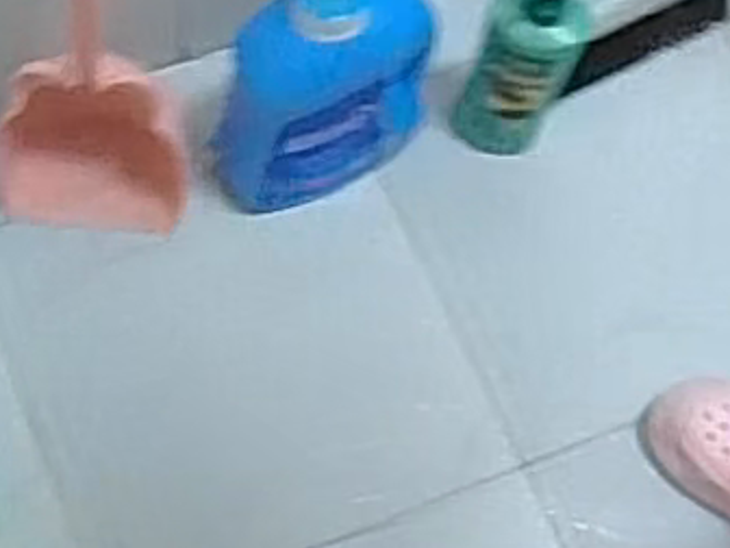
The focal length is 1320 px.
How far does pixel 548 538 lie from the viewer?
1.252 meters

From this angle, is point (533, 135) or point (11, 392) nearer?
point (11, 392)

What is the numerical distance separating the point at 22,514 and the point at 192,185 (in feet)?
1.204

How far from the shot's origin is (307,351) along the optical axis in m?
1.280

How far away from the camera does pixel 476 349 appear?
128.8 centimetres

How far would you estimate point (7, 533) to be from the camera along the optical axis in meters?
1.177

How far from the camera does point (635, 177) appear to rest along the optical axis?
1418mm

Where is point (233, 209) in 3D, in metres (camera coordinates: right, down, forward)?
(-0.132, -0.064, 1.316)

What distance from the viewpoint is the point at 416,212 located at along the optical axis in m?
1.335

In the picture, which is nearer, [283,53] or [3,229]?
[283,53]

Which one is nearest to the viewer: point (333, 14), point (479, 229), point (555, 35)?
point (333, 14)

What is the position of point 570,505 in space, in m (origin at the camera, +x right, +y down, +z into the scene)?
(0.190, 0.217, 1.255)

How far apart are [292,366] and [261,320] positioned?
54mm

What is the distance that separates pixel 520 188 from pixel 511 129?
0.063 metres

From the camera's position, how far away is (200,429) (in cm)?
124.5

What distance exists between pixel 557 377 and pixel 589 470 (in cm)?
9.4

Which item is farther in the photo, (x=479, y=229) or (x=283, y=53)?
(x=479, y=229)

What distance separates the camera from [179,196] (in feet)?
4.319

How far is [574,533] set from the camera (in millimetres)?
1253

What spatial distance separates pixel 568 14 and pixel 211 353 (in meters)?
0.449

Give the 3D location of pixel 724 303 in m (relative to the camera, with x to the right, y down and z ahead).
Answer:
(0.356, 0.031, 1.372)

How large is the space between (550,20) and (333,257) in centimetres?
30.0

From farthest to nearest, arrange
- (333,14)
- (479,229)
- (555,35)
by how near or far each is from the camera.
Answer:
(479,229)
(555,35)
(333,14)
